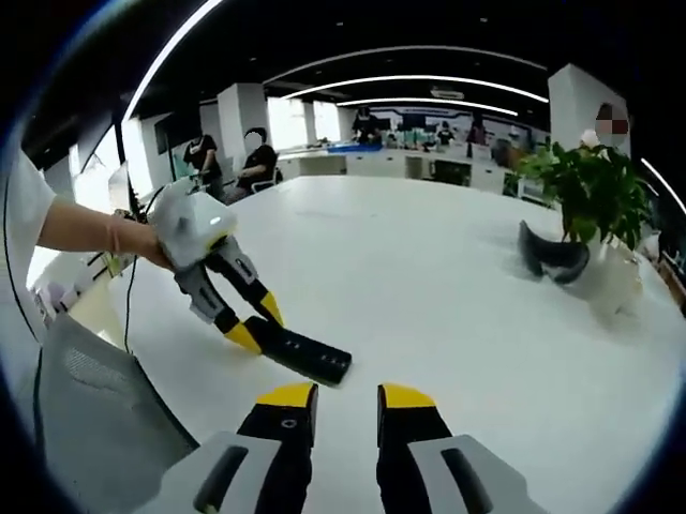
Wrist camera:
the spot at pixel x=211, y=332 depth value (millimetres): 282
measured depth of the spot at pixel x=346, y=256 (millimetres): 425
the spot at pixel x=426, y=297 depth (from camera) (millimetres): 314
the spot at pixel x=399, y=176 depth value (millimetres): 2406
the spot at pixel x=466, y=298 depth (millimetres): 303
